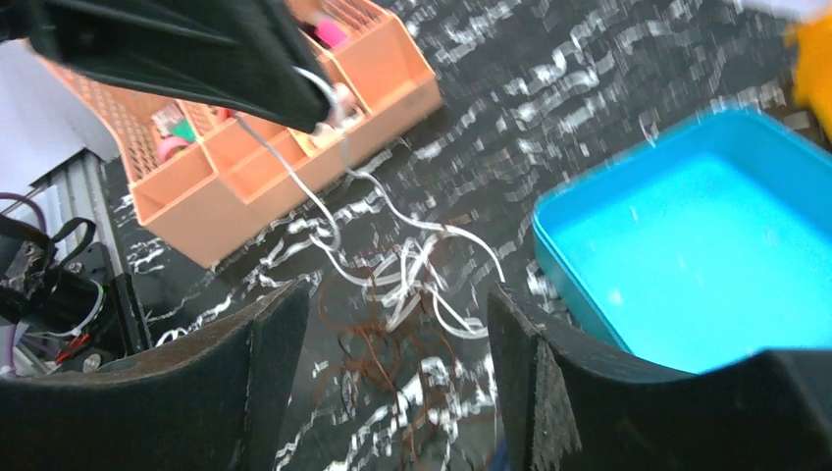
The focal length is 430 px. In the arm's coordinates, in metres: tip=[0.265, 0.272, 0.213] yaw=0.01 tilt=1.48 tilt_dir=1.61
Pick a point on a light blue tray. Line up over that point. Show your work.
Light blue tray: pixel (683, 244)
Going straight down, the gripper lands at: (483, 412)
Gap right in the image: about 0.168 m
Gap up in the image: about 0.110 m
Image right, in the arm's axes = (cos(yaw), sin(yaw)) = (cos(0.01), sin(0.01)) = (1.000, 0.010)
Image up, in the arm's axes = (-sin(yaw), cos(yaw)) = (-0.010, 1.000)
Move = gap right * image right + gap up * image up = 0.168 * (1.000, 0.010) + 0.110 * (-0.010, 1.000) = (0.167, 0.112) m
Goal = tip + move = (0.265, 0.272) + (0.167, 0.112) = (0.432, 0.384) m
Distance to move = sqrt(0.167^2 + 0.112^2) = 0.201 m
Already lined up (within 0.02 m)? 0.201 >= 0.02, so no
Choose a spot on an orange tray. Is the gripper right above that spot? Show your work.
Orange tray: pixel (212, 195)
Going straight down, the gripper lands at: (483, 412)
Gap right in the image: about -0.226 m
Gap up in the image: about 0.195 m
Image right, in the arm's axes = (cos(yaw), sin(yaw)) = (cos(0.01), sin(0.01)) = (1.000, 0.010)
Image up, in the arm's axes = (-sin(yaw), cos(yaw)) = (-0.010, 1.000)
Move = gap right * image right + gap up * image up = -0.226 * (1.000, 0.010) + 0.195 * (-0.010, 1.000) = (-0.228, 0.193) m
Goal = tip + move = (0.265, 0.272) + (-0.228, 0.193) = (0.037, 0.465) m
Distance to move = sqrt((-0.228)^2 + 0.193^2) = 0.299 m
Lined up (within 0.02 m)? 0.299 >= 0.02, so no
